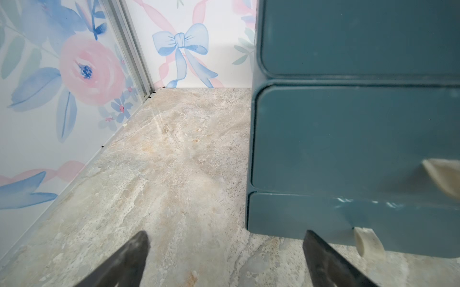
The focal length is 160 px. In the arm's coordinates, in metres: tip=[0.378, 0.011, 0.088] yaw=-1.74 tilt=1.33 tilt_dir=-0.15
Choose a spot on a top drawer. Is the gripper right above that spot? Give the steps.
Top drawer: pixel (320, 37)
Going straight down, the gripper lands at: (232, 272)
Offset right in the picture ≈ 0.043 m
Offset up in the picture ≈ 0.036 m
Picture right, in the arm's axes = (cos(yaw), sin(yaw)) = (cos(-1.74), sin(-1.74)) = (-0.168, -0.986)
Picture up, in the arm's axes = (-sin(yaw), cos(yaw)) = (0.986, -0.168)
Move = offset right × picture right + offset up × picture up = 0.043 × (-0.168, -0.986) + 0.036 × (0.986, -0.168) = (0.028, -0.048) m
Target = tip + move = (0.378, 0.011) + (0.028, -0.048) = (0.406, -0.037) m
Distance to move = √(0.028² + (-0.048)²) = 0.056 m
Lined up (within 0.02 m)? 0.056 ≥ 0.02, so no
